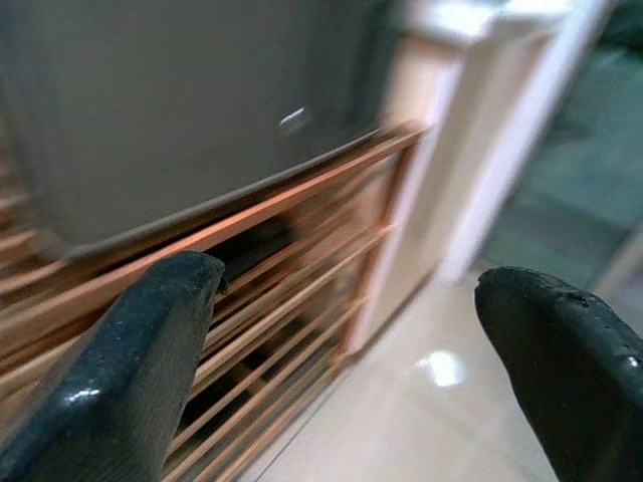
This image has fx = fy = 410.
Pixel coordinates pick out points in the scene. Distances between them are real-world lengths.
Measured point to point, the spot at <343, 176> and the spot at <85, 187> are 29.3 cm apart.
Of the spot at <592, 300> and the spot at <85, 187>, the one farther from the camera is the spot at <85, 187>.
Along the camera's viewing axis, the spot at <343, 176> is 48.7 cm out.
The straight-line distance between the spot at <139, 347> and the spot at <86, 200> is 23.4 cm.
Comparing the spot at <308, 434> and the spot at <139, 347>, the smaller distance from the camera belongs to the spot at <139, 347>.
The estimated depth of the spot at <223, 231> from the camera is 34.7 cm.
